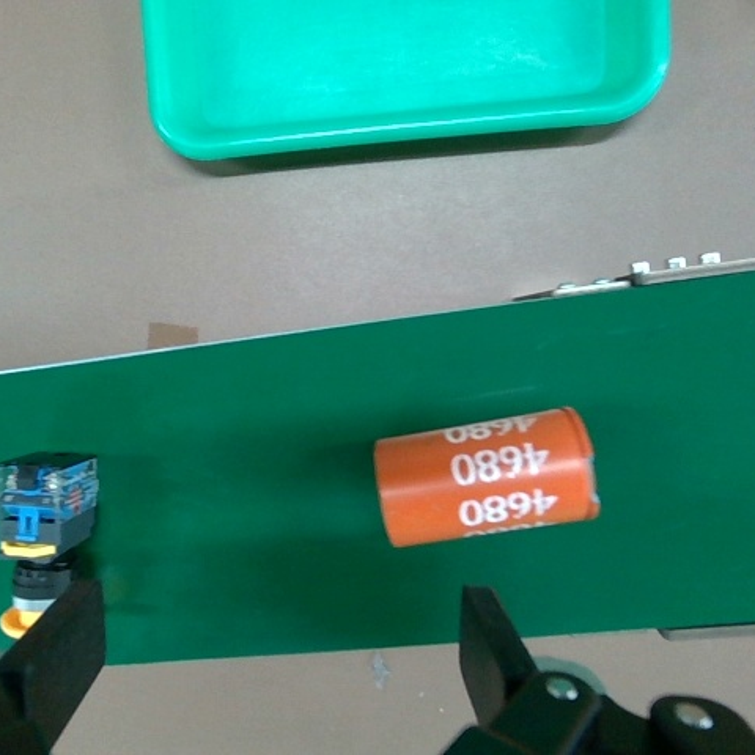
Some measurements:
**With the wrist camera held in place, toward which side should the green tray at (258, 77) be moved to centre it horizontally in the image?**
Right.

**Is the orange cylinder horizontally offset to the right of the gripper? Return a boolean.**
True

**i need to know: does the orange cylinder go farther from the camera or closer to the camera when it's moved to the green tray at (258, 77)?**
Farther.

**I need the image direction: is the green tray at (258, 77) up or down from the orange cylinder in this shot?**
Up.

